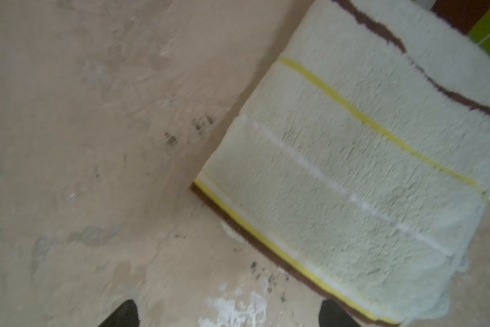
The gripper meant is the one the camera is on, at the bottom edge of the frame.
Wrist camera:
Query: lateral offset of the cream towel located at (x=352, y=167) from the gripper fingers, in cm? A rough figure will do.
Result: 9 centimeters right.
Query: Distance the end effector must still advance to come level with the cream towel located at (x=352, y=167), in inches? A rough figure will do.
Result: Approximately 3 inches.
